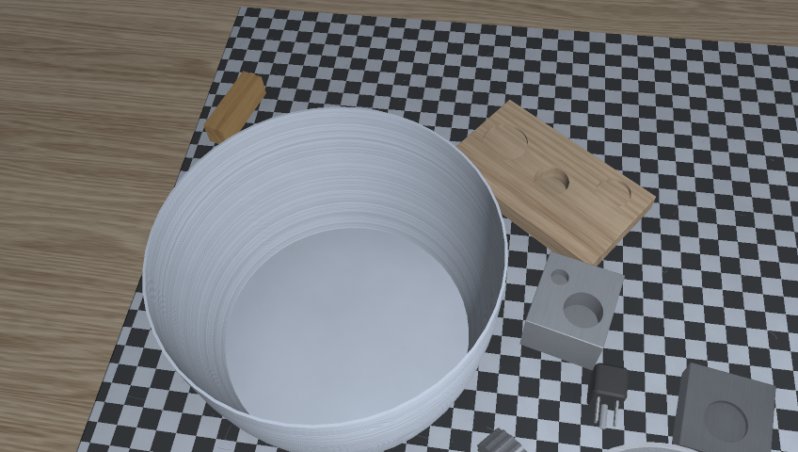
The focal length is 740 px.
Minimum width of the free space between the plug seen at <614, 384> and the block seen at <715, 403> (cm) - 3.9 centimetres
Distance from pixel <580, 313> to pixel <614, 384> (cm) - 6.0 centimetres
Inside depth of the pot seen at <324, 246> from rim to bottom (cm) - 13.0 centimetres
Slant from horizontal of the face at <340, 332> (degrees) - 0 degrees
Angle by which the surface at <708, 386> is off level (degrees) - 0 degrees
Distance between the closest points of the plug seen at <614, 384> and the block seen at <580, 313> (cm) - 0.6 centimetres
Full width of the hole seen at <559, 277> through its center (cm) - 1.3 centimetres
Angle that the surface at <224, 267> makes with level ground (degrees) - 77 degrees
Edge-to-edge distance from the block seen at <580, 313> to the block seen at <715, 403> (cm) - 6.0 centimetres
